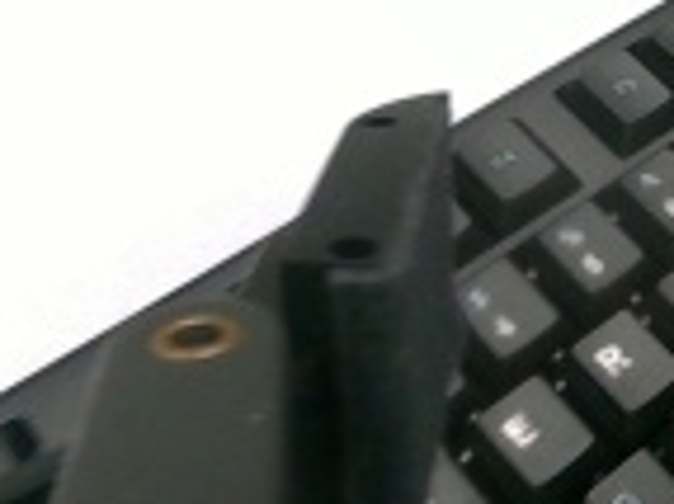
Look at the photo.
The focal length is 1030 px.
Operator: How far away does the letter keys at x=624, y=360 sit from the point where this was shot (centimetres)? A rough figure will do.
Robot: 15
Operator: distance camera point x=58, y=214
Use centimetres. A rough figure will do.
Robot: 20
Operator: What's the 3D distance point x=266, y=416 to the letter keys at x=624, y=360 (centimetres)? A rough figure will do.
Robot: 9
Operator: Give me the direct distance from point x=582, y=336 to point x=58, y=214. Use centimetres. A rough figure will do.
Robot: 10
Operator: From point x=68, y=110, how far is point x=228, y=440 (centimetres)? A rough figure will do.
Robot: 15
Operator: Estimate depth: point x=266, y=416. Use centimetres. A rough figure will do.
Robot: 7
